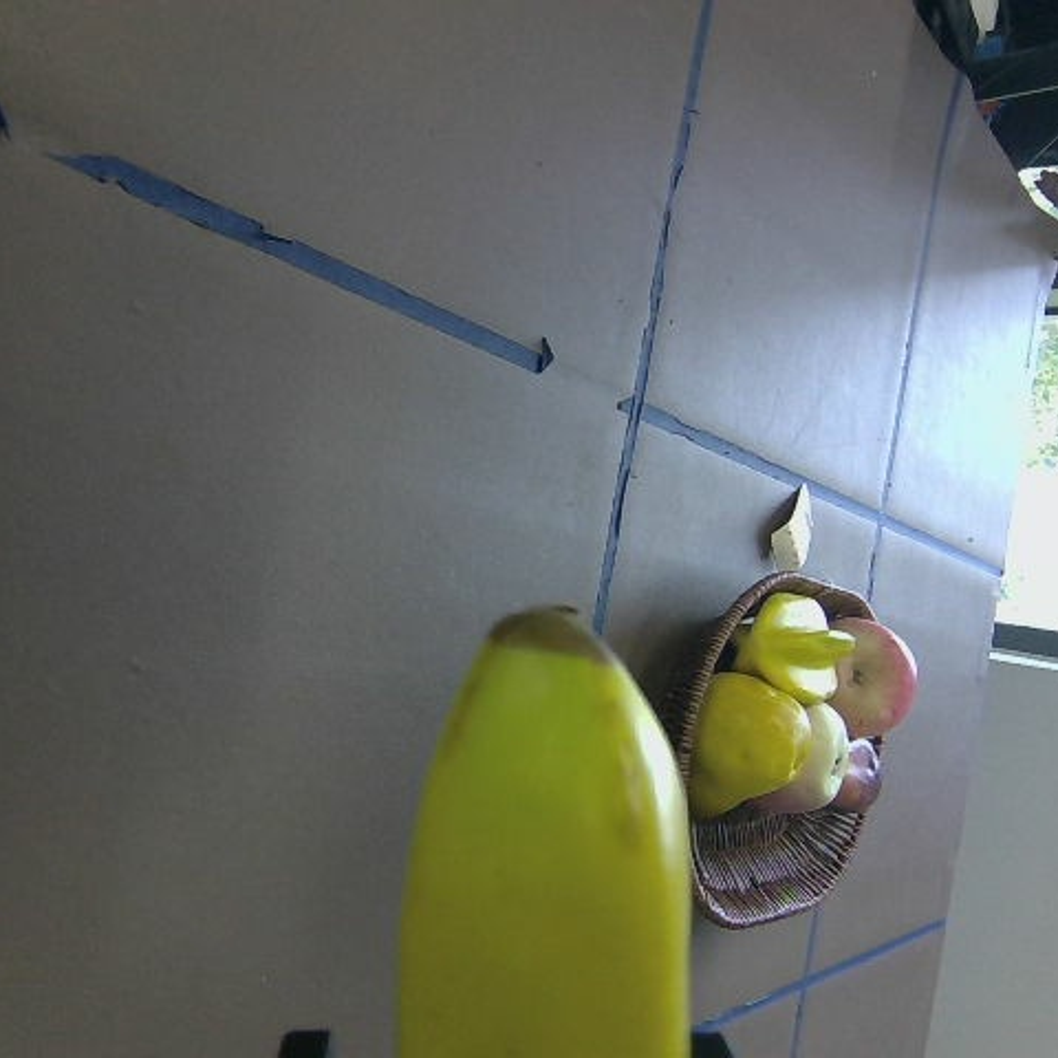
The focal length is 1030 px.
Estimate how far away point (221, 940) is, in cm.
40.7
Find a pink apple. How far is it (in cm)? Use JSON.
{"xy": [873, 693], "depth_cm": 70.5}
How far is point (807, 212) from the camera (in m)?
0.716
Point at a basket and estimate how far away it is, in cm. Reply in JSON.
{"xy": [761, 869], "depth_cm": 70.7}
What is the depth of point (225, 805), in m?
0.402
